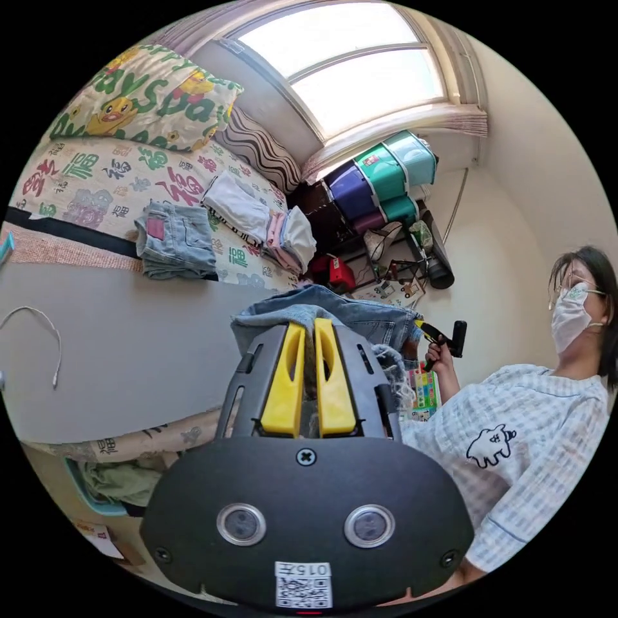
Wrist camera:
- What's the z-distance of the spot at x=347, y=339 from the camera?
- ~10.1 cm.
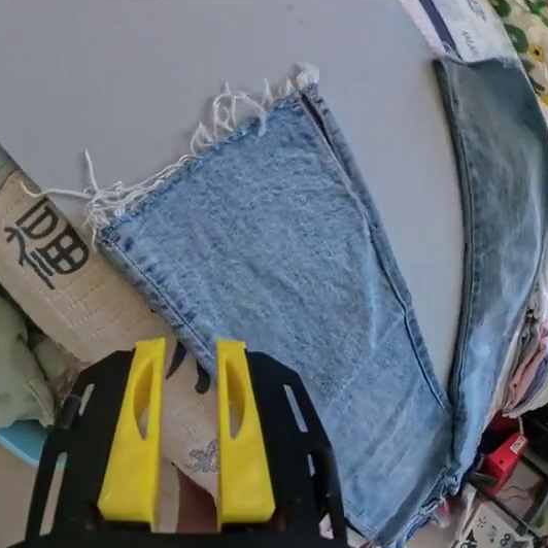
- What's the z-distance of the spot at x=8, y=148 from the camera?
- ~11.7 cm.
